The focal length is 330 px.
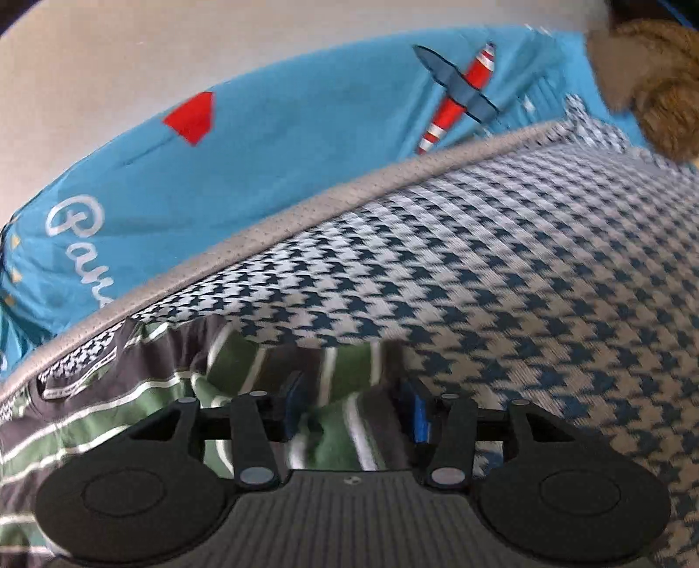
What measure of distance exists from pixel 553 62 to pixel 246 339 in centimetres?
54.4

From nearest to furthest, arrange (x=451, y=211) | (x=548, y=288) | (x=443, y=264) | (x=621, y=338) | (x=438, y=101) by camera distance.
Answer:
(x=621, y=338)
(x=548, y=288)
(x=443, y=264)
(x=451, y=211)
(x=438, y=101)

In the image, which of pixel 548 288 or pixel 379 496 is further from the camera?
pixel 548 288

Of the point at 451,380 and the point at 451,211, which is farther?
the point at 451,211

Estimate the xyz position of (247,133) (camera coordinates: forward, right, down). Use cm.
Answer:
(28.4, -10.4, -17.0)

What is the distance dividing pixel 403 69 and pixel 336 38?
127 millimetres

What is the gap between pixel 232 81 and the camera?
26.8 centimetres

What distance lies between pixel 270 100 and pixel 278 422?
31.3 centimetres

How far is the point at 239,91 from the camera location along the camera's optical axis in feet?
0.878

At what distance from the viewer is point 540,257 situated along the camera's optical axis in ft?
0.669

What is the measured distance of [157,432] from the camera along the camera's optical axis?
0.228 feet

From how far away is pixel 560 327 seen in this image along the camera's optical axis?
0.539 feet

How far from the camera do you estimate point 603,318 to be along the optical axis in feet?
0.515

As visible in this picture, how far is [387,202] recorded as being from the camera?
11.96 inches

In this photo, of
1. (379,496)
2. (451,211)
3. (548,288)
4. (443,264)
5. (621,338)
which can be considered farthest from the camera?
(451,211)

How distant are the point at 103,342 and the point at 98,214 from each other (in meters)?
0.137

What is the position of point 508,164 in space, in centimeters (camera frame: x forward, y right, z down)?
(30.8, 17.4, -15.2)

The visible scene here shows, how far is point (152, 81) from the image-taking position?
284mm

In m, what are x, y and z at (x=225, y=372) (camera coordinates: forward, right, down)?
(0.191, -0.079, 0.044)

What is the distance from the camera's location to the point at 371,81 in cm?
29.5

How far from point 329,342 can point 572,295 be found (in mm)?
162

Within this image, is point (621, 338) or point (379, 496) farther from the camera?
point (621, 338)

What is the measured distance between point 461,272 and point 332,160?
0.187 metres
